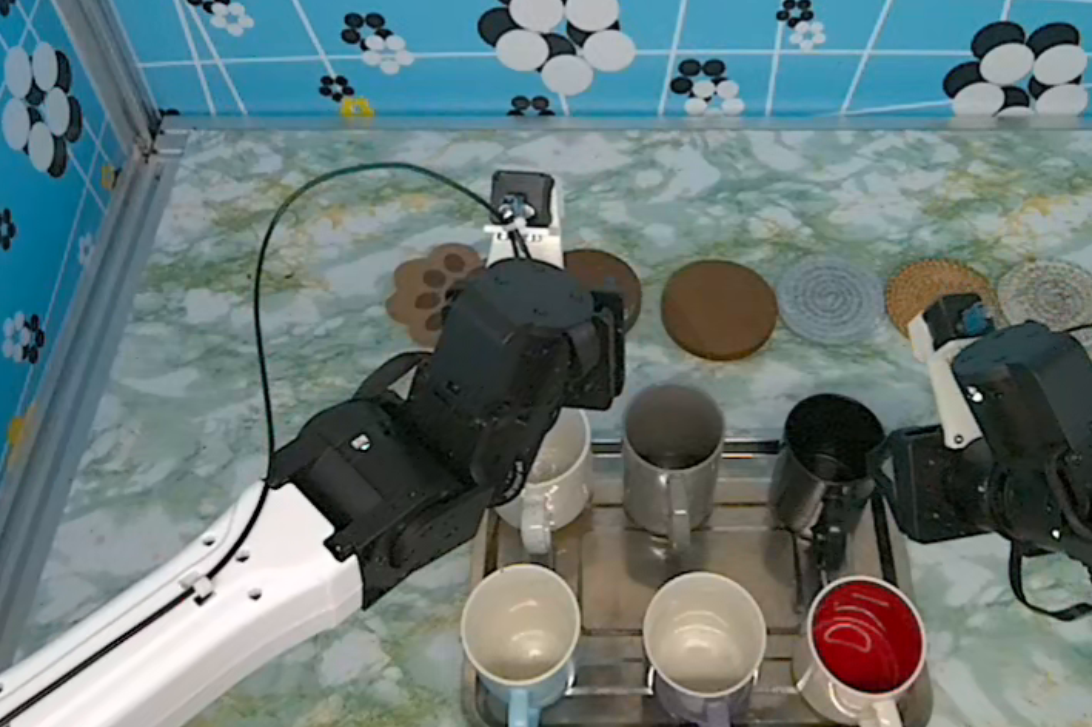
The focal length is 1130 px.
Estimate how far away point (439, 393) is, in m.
0.551
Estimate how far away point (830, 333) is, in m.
1.057
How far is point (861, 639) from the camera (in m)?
0.860
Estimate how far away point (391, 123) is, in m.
1.244
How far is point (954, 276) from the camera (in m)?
1.092
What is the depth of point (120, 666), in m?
0.448
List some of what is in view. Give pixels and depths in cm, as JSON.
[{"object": "grey metallic mug", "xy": [670, 435], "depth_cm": 88.8}]
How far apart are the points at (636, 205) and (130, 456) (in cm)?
52.7
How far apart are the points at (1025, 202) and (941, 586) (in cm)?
43.2
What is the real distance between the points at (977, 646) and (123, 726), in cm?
65.5
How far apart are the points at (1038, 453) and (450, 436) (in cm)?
30.6
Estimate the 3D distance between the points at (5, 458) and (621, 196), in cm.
62.6
